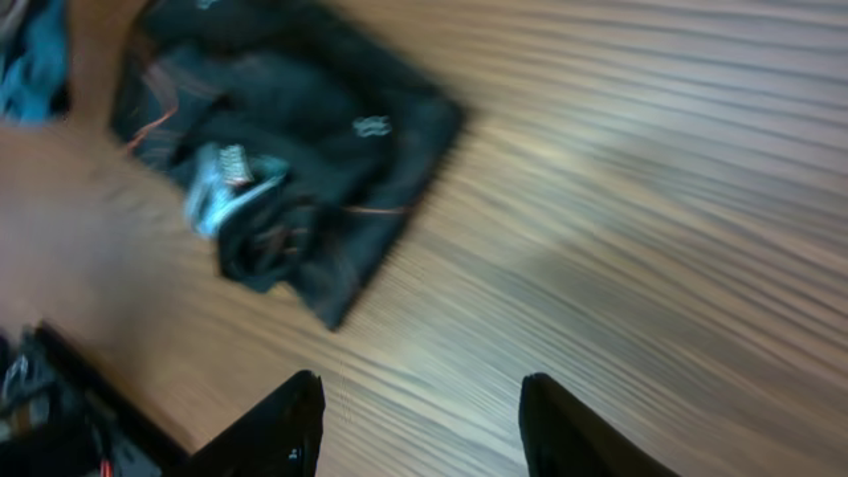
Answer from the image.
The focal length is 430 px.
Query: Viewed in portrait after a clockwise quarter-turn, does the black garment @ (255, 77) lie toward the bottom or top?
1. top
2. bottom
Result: 1
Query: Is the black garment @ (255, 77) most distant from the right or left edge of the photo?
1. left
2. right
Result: 2
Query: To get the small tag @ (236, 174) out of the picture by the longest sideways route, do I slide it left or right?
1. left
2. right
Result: 2
